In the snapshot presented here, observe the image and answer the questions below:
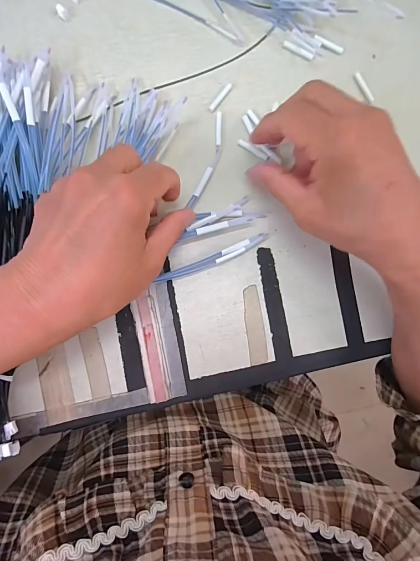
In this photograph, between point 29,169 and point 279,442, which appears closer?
point 29,169

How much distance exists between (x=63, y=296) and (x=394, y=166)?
0.641 feet

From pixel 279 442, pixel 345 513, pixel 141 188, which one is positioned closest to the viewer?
pixel 141 188

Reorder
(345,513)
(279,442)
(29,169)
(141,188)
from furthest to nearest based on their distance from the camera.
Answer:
(279,442), (29,169), (345,513), (141,188)

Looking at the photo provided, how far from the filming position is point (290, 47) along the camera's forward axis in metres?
0.272

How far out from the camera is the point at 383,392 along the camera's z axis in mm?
274

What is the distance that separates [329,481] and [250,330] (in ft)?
0.386

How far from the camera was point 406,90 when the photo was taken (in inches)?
11.34

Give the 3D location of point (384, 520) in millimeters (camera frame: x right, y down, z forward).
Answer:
(102, 141, 186)

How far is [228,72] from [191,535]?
1.047ft

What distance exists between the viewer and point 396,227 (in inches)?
7.60

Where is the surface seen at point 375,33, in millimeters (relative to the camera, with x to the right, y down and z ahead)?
(134, -199, 283)

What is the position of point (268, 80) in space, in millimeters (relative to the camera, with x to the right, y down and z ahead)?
(46, -159, 272)

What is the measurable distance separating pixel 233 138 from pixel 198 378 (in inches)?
7.48

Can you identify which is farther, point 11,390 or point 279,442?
point 279,442

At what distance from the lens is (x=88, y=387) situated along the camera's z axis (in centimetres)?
23.6

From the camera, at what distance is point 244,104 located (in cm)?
26.5

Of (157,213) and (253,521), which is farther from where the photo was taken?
(157,213)

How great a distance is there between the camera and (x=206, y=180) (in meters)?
0.253

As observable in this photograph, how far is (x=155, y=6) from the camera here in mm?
259

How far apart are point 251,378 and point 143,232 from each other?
0.482 feet

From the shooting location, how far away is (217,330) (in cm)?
25.2

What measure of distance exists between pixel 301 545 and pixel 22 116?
1.069ft
